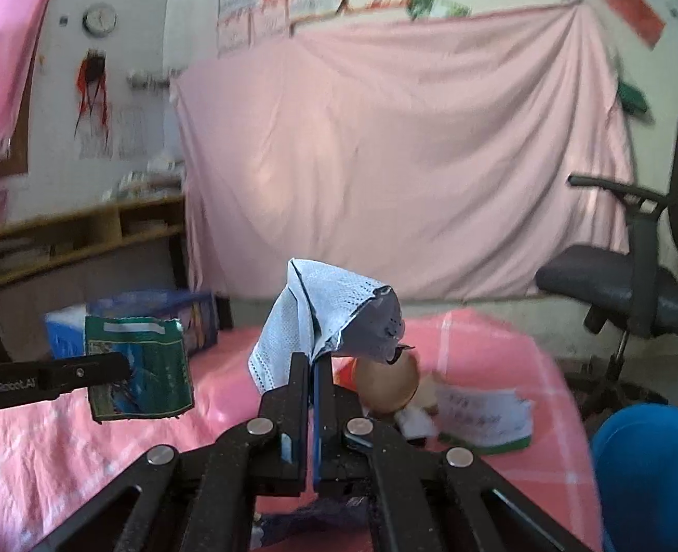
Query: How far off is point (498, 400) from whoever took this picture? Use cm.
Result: ~17 centimeters
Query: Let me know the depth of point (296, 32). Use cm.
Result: ~105 centimeters
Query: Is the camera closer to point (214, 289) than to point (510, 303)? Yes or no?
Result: No
